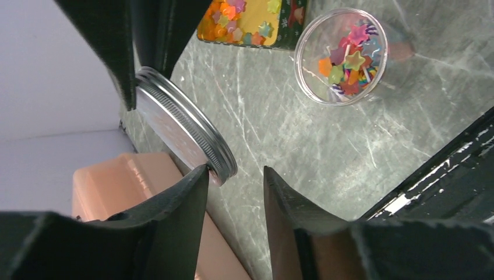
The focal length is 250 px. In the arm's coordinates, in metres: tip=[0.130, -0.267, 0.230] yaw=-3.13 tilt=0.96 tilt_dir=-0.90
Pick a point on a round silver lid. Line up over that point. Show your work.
Round silver lid: pixel (179, 122)
Going straight down, the gripper lands at: (358, 133)
Error right in the image ≈ -0.001 m
Error up in the image ≈ 0.031 m
Image right, in the arm's axes = (cos(yaw), sin(yaw)) = (cos(-3.13), sin(-3.13)) = (-1.000, -0.012)
Image up, in the arm's axes = (-sin(yaw), cos(yaw)) = (0.012, -1.000)
Move = error right * image right + error up * image up = -0.001 * (-1.000, -0.012) + 0.031 * (0.012, -1.000) = (0.001, -0.031) m
Goal = tip + move = (0.130, -0.267) + (0.001, -0.031) = (0.131, -0.298) m
Distance to move = sqrt(0.001^2 + (-0.031)^2) = 0.031 m
Lined up before moving (within 0.02 m)? 0.031 >= 0.02, so no
